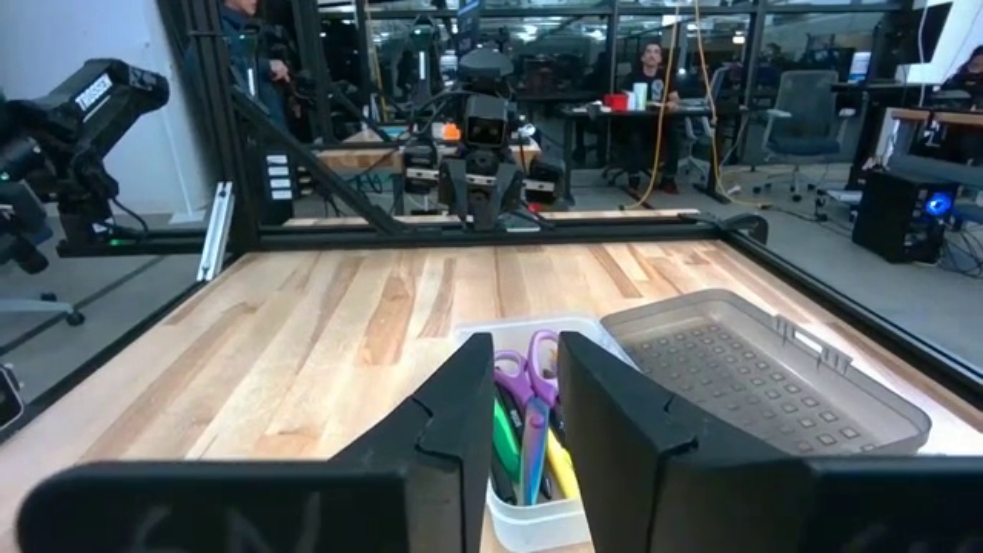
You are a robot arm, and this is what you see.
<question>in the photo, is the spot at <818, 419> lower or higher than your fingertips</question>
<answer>The spot at <818, 419> is lower in the photo.</answer>
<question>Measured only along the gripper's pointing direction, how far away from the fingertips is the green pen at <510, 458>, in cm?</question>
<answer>Looks like 18.1 centimeters.</answer>
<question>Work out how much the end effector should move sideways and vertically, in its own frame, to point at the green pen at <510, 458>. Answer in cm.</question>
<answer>Move 0.1 centimeters right and 18.0 centimeters down.</answer>
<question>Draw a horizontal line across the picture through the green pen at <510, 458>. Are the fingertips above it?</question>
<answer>Yes.</answer>
